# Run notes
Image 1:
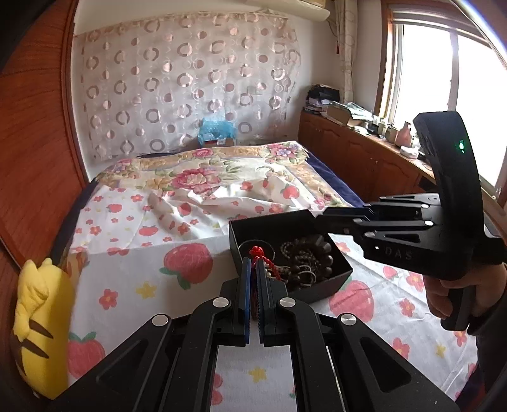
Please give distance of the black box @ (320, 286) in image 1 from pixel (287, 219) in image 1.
About 12.2 cm.

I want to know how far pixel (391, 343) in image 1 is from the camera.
About 17.1 cm.

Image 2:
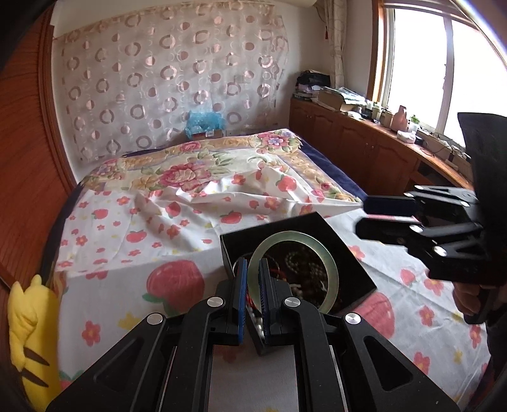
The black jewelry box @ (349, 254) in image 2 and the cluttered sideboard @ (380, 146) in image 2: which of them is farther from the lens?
The cluttered sideboard.

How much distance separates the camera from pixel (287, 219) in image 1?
About 29.4 cm.

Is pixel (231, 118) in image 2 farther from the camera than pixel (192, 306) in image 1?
Yes.

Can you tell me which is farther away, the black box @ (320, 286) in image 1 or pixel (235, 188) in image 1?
Pixel (235, 188) in image 1.

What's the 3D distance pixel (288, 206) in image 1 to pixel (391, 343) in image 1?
About 60.8 cm.

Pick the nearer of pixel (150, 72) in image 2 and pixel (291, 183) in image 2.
Pixel (291, 183) in image 2.

